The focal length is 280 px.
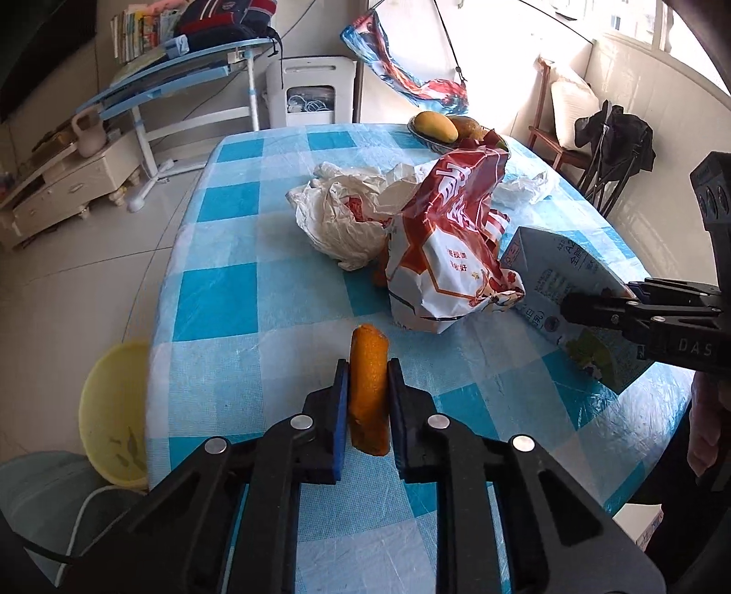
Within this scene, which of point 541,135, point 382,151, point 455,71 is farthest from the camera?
point 541,135

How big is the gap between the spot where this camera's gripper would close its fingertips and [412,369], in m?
0.029

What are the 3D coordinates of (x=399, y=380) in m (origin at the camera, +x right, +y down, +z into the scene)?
(0.013, 0.031, 0.100)

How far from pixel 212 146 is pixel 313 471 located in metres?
1.604

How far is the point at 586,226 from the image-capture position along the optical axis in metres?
0.252

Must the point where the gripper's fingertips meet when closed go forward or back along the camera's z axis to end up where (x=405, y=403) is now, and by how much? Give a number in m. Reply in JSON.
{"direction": "back", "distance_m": 0.043}

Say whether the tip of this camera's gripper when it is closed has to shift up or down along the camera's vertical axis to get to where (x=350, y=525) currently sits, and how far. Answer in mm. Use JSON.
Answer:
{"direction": "down", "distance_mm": 65}

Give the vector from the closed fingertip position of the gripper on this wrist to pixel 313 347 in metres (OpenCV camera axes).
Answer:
(-0.027, -0.008, 0.017)

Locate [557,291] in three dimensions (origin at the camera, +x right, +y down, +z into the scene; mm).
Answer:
(120, -3, 145)

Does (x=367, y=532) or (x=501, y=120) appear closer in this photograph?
(x=367, y=532)

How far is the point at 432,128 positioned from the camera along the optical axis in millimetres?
321

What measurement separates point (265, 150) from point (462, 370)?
1.003 feet

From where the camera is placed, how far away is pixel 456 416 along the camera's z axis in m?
0.128

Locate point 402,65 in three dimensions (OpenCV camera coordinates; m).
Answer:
(0.155, -0.920, 0.836)

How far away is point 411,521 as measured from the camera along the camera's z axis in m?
0.094

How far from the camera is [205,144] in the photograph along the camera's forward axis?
1168 mm

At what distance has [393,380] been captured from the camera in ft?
0.332

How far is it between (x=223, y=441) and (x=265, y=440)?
0.013 metres

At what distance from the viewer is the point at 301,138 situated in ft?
1.009

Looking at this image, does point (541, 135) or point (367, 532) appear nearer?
point (367, 532)

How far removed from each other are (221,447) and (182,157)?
167.0 cm

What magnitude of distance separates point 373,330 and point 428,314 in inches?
0.97

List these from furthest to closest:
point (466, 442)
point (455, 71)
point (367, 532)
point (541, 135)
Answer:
point (541, 135) → point (455, 71) → point (367, 532) → point (466, 442)

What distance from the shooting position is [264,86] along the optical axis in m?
0.893

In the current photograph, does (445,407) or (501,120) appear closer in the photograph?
(445,407)

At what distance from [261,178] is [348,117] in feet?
3.349

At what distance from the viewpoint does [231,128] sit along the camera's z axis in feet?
3.734
